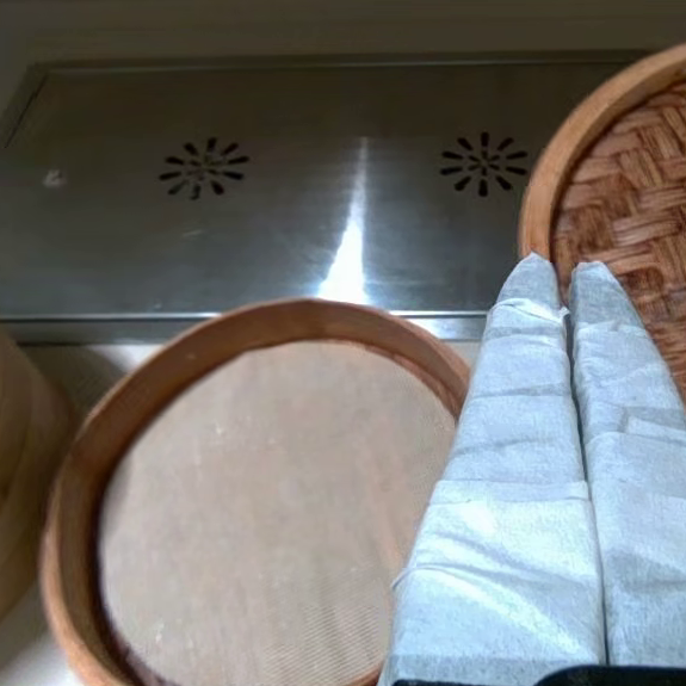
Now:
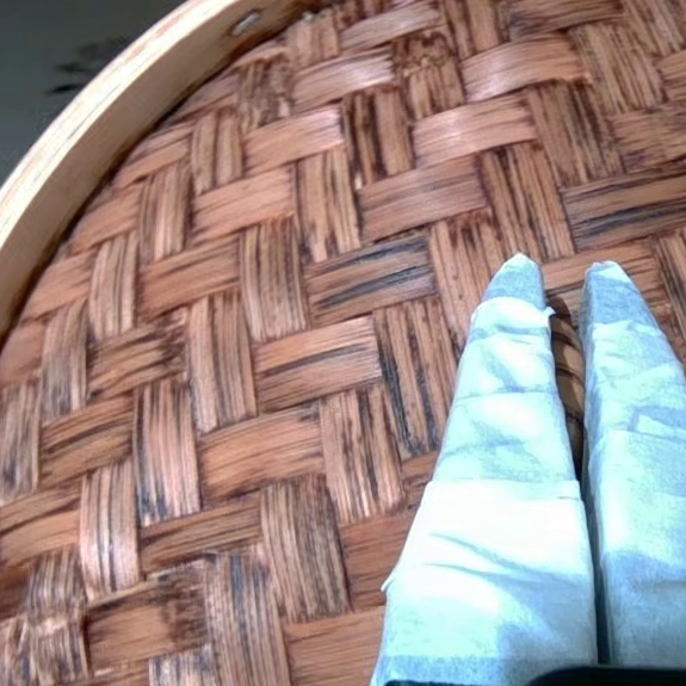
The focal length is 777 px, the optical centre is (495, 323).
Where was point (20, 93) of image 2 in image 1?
[147, 176]
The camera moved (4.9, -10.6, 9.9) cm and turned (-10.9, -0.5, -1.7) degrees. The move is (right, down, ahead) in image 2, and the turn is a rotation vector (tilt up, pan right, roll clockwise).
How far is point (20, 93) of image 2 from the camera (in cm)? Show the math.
In image 1: (147, 176)
Lens distortion: small
With the camera's turn undone = (147, 176) rotated by (10.9, 0.5, 1.7) degrees = (142, 5)
Disparity in x = 142 − 20 = 122 px
Pixels from centre = 142 − 495 = -353 px
Depth = (focal length × move right − pixels from centre × move ahead) / disparity = (777 × 4.9 − (-353) × 9.9) / 122 = (3807.3 − (-3494.7)) / 122 = 7302 / 122 = 59.9 cm
